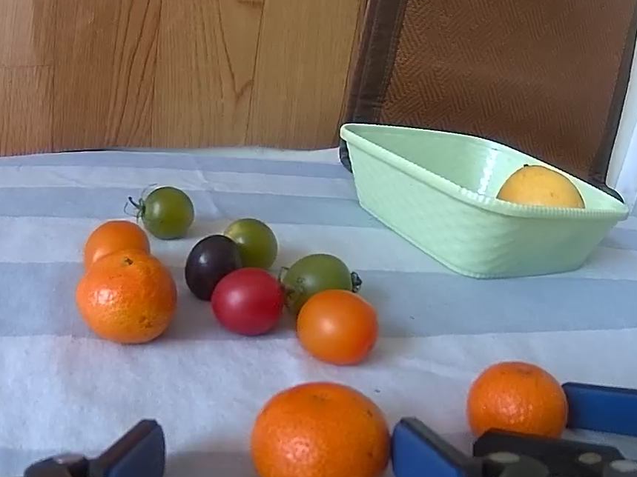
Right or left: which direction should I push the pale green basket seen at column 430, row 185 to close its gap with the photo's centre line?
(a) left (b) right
a
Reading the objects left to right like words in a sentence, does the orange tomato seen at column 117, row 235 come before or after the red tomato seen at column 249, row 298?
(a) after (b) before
b
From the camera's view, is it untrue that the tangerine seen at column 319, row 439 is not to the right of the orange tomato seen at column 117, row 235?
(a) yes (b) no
a
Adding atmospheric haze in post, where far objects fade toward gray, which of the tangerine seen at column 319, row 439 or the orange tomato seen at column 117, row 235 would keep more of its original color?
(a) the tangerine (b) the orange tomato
a
